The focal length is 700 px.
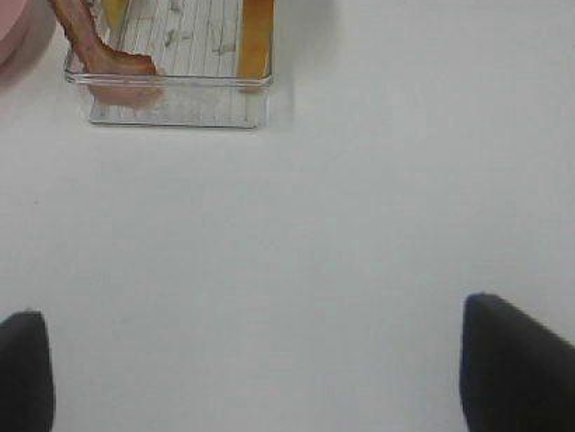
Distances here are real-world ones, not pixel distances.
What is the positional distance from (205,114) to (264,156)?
0.049 metres

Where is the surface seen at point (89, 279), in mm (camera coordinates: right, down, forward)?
(-113, 36, 398)

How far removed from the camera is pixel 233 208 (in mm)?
432

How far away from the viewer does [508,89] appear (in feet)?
1.655

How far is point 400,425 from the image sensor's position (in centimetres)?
35.9

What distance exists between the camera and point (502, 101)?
49.7cm

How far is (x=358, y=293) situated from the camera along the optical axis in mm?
401

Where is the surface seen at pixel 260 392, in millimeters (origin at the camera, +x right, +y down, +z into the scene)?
(-14, 89, 365)

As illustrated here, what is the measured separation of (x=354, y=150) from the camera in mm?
464

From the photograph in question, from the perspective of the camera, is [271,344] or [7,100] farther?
[7,100]

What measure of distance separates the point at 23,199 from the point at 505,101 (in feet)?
1.085

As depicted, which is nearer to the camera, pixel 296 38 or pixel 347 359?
pixel 347 359

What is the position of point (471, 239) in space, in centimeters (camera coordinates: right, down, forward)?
(10.9, 1.3, 42.8)

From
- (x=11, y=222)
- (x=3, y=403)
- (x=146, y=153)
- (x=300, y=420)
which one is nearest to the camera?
(x=3, y=403)

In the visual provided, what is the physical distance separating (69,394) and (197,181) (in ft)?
0.493

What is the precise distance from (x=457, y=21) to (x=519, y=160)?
0.462 feet

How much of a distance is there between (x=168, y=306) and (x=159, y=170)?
99 mm

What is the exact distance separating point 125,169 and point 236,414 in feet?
0.576

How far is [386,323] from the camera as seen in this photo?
0.392 metres

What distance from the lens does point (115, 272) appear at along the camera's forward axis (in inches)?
15.80

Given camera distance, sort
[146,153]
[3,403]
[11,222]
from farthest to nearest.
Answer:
[146,153]
[11,222]
[3,403]

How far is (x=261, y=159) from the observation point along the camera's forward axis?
1.498 feet

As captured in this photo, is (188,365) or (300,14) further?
(300,14)
